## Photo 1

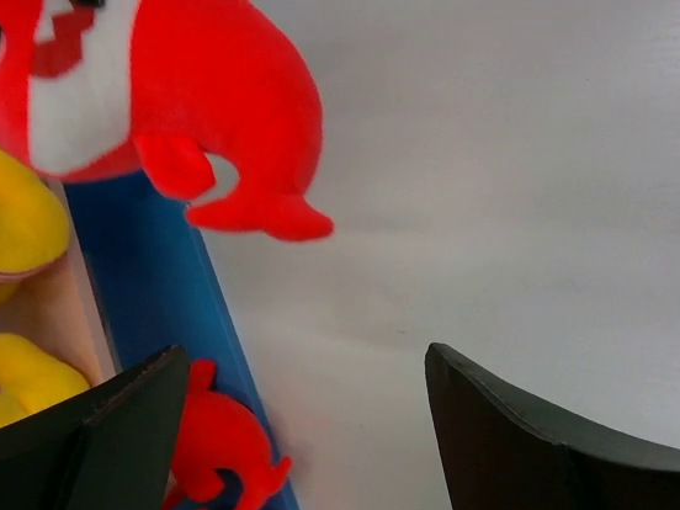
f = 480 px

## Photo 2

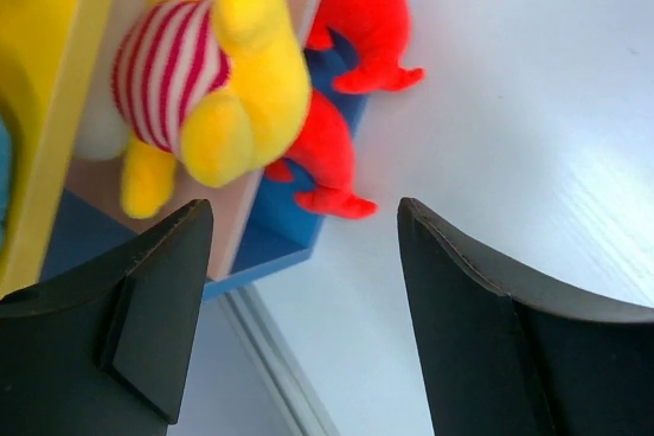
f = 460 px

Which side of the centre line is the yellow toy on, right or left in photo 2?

Left.

